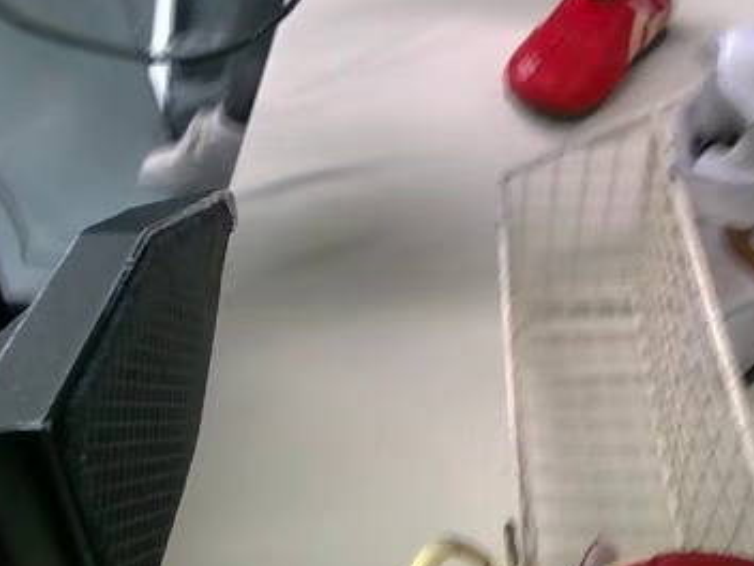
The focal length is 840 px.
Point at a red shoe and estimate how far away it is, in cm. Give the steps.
Location: (611, 22)
Opposite edges: (560, 5), (643, 54)
Size in the image = sqrt((643 - 560)**2 + (54 - 5)**2) = 96 px
Physical size ~ 6.5 cm
Distance = focal length * physical size / size in the image = 840 * 6.5 / 96 = 56.9 cm
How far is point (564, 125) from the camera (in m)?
0.534
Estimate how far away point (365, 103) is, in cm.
55.9
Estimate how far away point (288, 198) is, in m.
0.497
